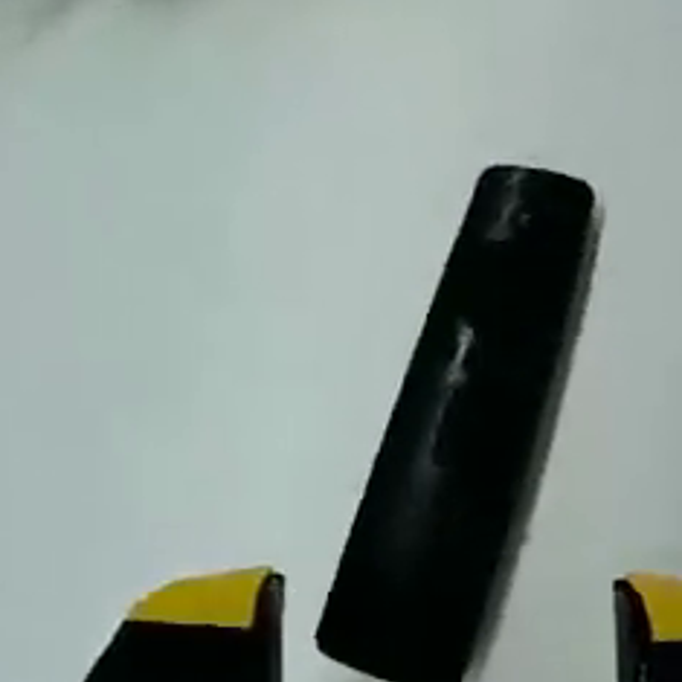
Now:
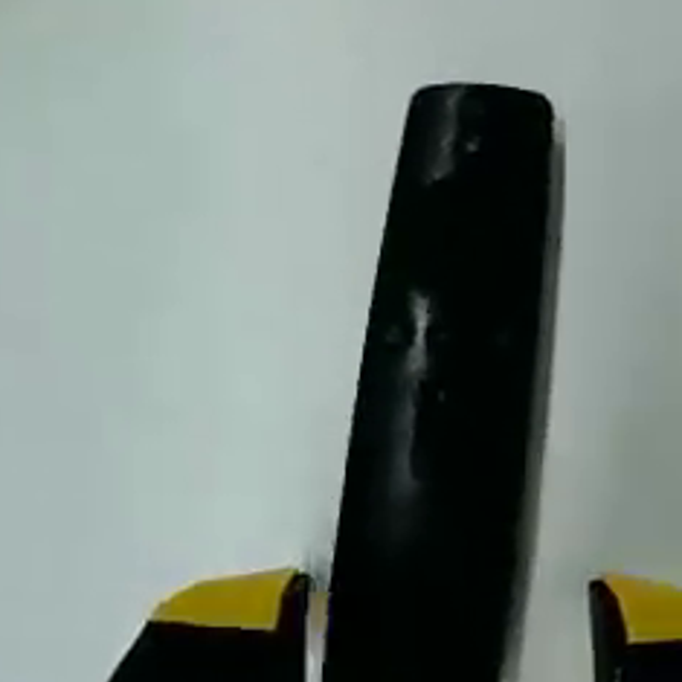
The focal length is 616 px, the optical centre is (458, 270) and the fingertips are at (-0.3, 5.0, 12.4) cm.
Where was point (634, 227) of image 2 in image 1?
[653, 296]
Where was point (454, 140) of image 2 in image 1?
[512, 211]
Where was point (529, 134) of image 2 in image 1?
[572, 216]
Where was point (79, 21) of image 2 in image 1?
[209, 67]
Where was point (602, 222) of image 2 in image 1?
[626, 288]
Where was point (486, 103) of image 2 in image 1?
[541, 184]
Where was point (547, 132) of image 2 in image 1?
[586, 215]
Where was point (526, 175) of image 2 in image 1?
[564, 248]
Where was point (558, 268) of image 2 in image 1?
[583, 320]
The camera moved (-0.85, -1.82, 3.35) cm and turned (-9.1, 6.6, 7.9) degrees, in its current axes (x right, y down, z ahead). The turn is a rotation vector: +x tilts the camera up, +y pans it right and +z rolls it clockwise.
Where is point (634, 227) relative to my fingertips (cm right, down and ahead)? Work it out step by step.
Same point in image 1: (653, 296)
Lens distortion: small
With the camera's turn undone = (653, 296) rotated by (9.1, -6.6, -7.9) degrees = (574, 177)
Shift in x = 574 - 634 = -60 px
Pixels from centre = 574 - 458 = 116 px
Depth = (focal length × move right - pixels from centre × move ahead) / shift = (616 × (-0.85) - 116 × 3.35) / (-60) = (-523.6 - 388.6) / (-60) = -912.2 / (-60) = 15.2 cm
Right of the camera ≈ 4.5 cm
Down from the camera ≈ -1.1 cm
From the fingertips = (right, down, depth) - fingertips = (4.5, -1.1, 15.2) - (-0.3, 5.0, 12.4) = (4.8, -6.1, 2.8) cm
Would the fingertips close on that exact spot? no
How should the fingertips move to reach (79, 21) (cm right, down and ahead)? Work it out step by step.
Same point in image 1: (209, 67)
Lens distortion: too large to triangulate
Depth ≈ 19.0 cm
Right of the camera ≈ -14.6 cm
Down from the camera ≈ -9.6 cm
From the fingertips = (right, down, depth) - fingertips = (-14.6, -9.6, 19.0) - (-0.3, 5.0, 12.4) = (-14.3, -14.6, 6.6) cm
Would the fingertips close on that exact spot? no
